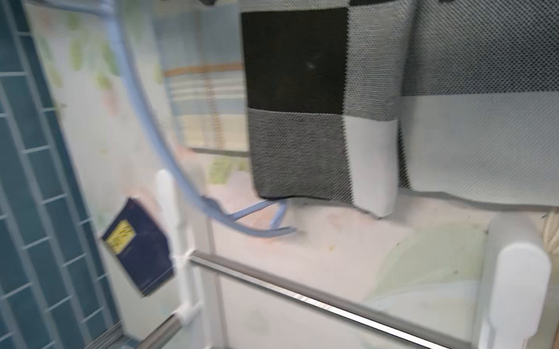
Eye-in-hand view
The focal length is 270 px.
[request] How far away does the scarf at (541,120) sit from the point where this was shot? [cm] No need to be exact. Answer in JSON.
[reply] {"result_cm": 15}
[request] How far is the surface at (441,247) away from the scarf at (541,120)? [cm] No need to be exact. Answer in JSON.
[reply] {"result_cm": 13}
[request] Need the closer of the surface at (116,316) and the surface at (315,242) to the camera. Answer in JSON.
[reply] {"result": "surface at (315,242)"}
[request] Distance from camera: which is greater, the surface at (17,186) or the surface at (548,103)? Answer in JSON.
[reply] {"result": "surface at (17,186)"}
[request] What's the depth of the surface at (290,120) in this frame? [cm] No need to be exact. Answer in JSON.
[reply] {"result_cm": 24}
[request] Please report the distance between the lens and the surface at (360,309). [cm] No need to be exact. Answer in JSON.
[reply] {"result_cm": 29}
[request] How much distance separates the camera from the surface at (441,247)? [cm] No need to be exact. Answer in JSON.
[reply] {"result_cm": 23}
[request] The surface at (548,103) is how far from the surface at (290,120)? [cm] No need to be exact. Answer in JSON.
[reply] {"result_cm": 19}
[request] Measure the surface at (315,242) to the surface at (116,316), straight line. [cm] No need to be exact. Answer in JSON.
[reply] {"result_cm": 62}
